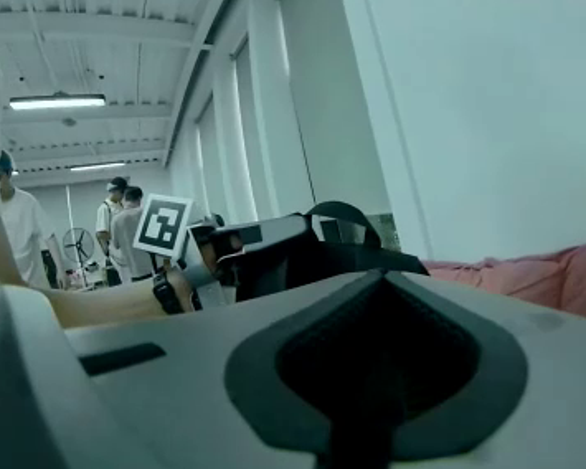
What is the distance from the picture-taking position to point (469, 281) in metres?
0.524

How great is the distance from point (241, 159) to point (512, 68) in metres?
2.222

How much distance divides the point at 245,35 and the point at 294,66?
0.975 m

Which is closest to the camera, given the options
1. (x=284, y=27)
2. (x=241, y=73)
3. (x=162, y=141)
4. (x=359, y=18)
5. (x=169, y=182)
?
(x=359, y=18)

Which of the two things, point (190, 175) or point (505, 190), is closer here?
point (505, 190)

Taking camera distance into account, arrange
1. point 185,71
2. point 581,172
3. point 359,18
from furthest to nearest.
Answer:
point 185,71 > point 359,18 > point 581,172

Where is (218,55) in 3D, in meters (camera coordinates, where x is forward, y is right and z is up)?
(2.138, -0.859, 1.656)

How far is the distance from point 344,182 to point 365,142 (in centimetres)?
25.7

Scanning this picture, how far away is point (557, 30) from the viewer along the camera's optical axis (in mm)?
192

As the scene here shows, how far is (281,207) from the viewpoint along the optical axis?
143.4 centimetres

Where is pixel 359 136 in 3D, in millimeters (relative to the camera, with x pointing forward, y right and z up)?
(1029, 279, 432)

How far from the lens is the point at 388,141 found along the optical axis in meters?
0.672

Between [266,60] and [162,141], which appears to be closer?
[266,60]

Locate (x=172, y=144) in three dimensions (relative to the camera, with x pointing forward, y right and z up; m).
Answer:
(5.116, -2.590, 1.686)

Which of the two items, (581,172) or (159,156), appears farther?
(159,156)

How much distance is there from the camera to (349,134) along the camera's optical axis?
108.0 centimetres

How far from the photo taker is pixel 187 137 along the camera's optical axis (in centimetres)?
396.4

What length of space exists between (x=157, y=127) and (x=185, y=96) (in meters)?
1.582

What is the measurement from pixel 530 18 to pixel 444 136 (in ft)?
1.207

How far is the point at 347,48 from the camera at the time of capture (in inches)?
36.62

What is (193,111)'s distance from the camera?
11.816 feet

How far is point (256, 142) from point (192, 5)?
1.480 m

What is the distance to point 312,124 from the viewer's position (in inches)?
51.76
